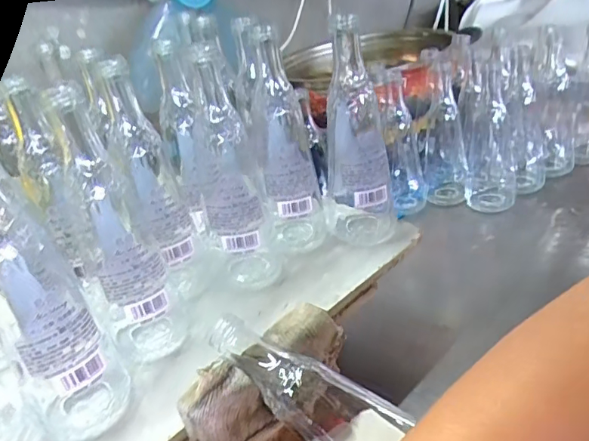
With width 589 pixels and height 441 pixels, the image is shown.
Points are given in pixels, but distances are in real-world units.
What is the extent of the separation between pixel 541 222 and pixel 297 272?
0.419 meters

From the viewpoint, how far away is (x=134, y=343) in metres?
0.401

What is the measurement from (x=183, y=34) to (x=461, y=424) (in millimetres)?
548

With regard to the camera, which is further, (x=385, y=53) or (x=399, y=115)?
(x=385, y=53)

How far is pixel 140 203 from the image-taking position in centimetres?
41.5

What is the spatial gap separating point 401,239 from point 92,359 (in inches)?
12.15

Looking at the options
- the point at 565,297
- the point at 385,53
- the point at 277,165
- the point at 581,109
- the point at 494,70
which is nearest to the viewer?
the point at 565,297

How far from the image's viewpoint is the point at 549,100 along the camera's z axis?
844 millimetres

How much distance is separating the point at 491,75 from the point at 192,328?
1.711 feet

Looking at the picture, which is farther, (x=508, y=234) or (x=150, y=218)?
(x=508, y=234)

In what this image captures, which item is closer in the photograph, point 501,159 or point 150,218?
point 150,218

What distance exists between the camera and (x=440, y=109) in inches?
29.19

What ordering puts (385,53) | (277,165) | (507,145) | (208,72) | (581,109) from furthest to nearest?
(385,53) > (581,109) > (507,145) > (277,165) > (208,72)

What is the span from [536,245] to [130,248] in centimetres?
53.3

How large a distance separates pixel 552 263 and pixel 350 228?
0.990 feet

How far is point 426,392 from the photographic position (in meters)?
0.485

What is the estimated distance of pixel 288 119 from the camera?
45.6 centimetres

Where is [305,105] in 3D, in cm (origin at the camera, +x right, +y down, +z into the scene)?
(1.6, -16.4, 71.6)

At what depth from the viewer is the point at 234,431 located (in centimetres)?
33.6

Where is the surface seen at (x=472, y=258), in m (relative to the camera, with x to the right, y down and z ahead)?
(0.240, 0.051, 0.676)

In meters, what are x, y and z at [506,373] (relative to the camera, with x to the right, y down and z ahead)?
(0.090, 0.065, 0.213)

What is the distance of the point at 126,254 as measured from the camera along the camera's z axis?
36.0 cm

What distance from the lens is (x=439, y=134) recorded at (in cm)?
79.4
